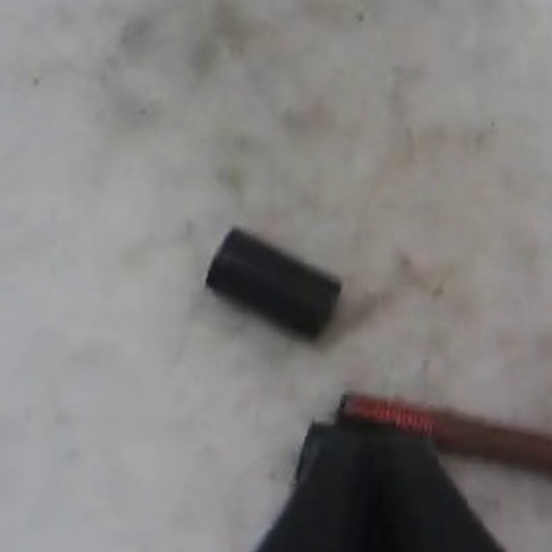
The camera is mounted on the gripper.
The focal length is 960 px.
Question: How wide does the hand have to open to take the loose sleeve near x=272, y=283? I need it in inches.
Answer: 0.7in

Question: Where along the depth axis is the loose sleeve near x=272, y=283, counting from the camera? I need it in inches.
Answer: 10.0in

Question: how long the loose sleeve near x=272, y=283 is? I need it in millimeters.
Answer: 35mm

